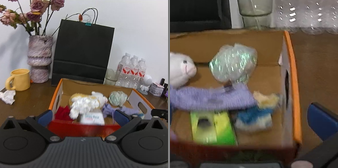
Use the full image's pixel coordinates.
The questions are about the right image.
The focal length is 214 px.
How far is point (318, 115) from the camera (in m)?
0.114
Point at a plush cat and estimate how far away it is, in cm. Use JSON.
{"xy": [174, 68], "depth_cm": 32.4}
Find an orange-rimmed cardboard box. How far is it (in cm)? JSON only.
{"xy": [293, 65], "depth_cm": 25.9}
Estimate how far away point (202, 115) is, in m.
0.256
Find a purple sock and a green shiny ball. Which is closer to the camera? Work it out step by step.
Purple sock: pixel (208, 98), depth ≈ 27.8 cm
Green shiny ball: pixel (234, 63), depth ≈ 32.1 cm
Compare the depths: 27.8 < 32.1
Closer to the camera: purple sock
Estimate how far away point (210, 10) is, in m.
0.431
